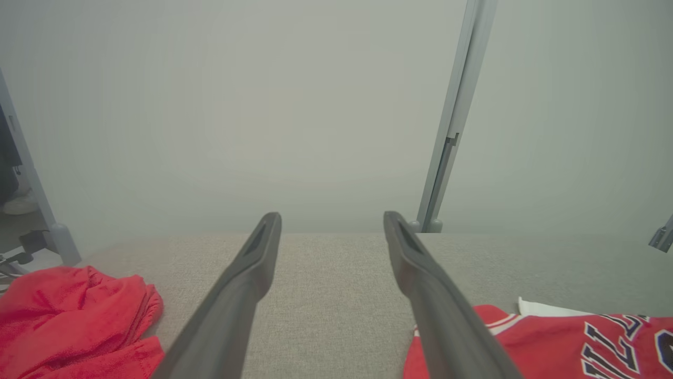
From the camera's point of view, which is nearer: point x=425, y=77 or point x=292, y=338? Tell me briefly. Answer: Should be point x=292, y=338.
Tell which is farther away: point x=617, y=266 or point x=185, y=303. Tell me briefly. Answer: Farther: point x=617, y=266
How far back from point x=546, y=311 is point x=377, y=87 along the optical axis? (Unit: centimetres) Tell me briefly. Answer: That's about 30.4 cm.
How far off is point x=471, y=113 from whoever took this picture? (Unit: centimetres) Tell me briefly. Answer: Roughly 65.4 cm from the viewpoint.
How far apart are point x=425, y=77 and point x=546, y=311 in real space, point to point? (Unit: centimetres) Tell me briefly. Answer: Approximately 51.9 cm.
